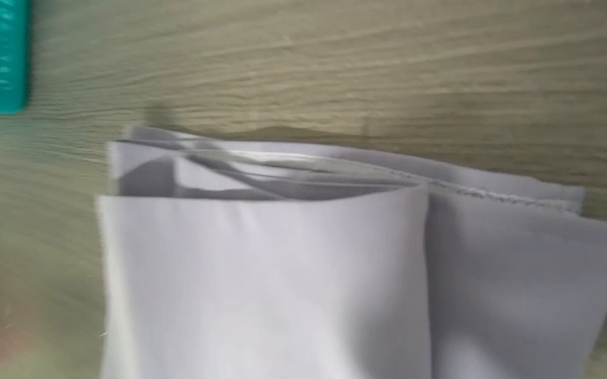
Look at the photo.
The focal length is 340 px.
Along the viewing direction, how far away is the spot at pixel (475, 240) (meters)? 0.118
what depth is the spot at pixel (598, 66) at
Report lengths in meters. 0.110
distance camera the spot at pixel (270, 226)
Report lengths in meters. 0.143
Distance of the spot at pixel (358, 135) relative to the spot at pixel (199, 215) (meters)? 0.083
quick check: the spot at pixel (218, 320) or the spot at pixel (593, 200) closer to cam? spot at pixel (593, 200)
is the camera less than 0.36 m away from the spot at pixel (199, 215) yes
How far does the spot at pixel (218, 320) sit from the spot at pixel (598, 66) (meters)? 0.162
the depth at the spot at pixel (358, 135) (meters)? 0.147
